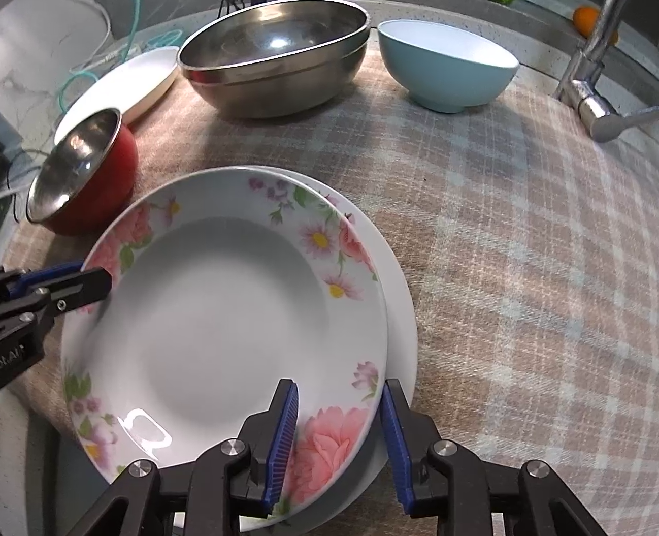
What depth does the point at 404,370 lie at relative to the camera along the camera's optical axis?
0.12 meters

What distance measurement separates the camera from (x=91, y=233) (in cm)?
20.4

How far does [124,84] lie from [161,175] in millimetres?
244

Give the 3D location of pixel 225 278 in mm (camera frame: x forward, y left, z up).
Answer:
(161, 55, -5)

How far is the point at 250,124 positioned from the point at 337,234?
150mm

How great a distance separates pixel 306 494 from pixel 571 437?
0.15 meters

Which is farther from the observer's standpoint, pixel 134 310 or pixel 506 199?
pixel 506 199

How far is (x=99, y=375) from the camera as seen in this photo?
0.13 meters

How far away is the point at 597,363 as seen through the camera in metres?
0.14

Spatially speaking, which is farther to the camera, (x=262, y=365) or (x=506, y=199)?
(x=506, y=199)

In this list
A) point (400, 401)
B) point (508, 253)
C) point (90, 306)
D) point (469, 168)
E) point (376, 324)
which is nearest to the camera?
point (400, 401)

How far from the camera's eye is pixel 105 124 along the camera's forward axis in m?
0.19

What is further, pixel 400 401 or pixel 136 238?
pixel 136 238

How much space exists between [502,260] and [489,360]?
6.1cm

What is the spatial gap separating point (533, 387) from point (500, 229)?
0.319 ft

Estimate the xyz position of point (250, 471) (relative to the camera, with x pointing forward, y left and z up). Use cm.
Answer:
(6.7, 2.1, -5.2)

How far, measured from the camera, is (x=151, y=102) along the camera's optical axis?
24.6 cm

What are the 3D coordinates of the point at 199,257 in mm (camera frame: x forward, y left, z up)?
(165, 72, 7)

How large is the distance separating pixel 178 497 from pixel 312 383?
0.261ft

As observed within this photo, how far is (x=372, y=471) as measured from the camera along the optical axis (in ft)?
0.35

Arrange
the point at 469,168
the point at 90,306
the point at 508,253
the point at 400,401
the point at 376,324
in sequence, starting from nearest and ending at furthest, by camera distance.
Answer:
the point at 400,401 < the point at 376,324 < the point at 90,306 < the point at 508,253 < the point at 469,168

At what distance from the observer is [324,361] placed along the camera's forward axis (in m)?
0.13

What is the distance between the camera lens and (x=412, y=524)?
0.12 metres
